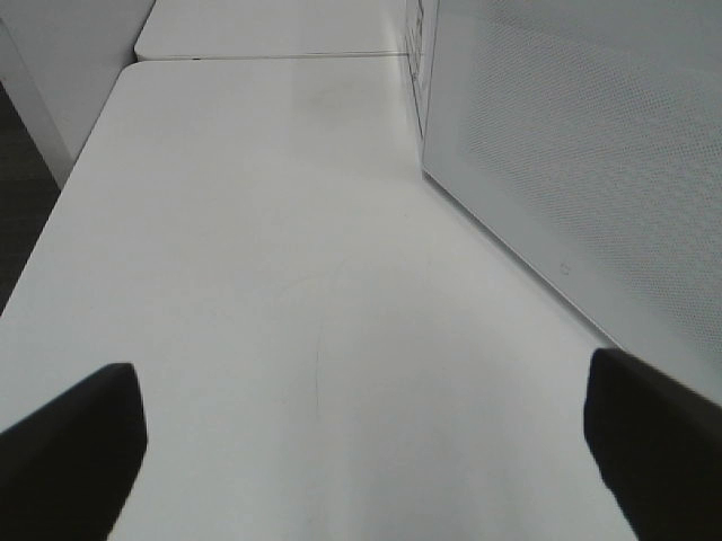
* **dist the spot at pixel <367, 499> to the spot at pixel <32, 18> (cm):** 47.6
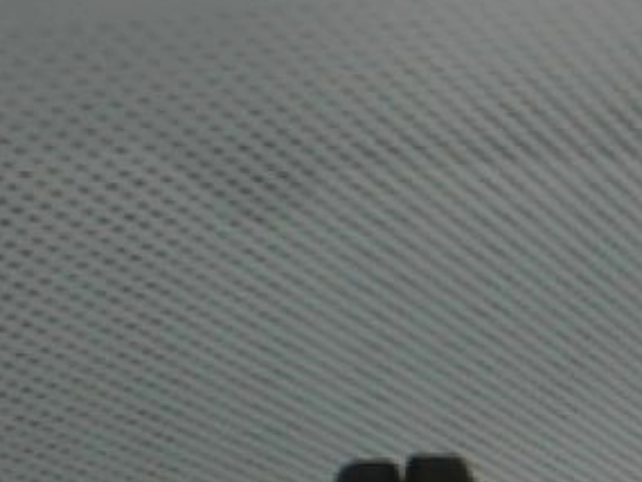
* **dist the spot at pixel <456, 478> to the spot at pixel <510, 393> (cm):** 12.9
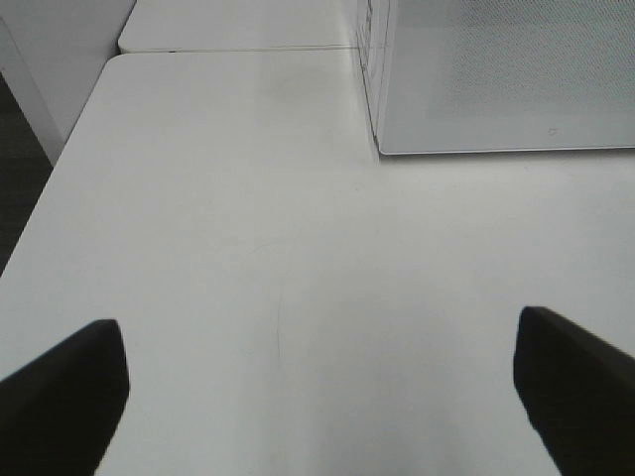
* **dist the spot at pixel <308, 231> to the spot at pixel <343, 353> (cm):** 13.0
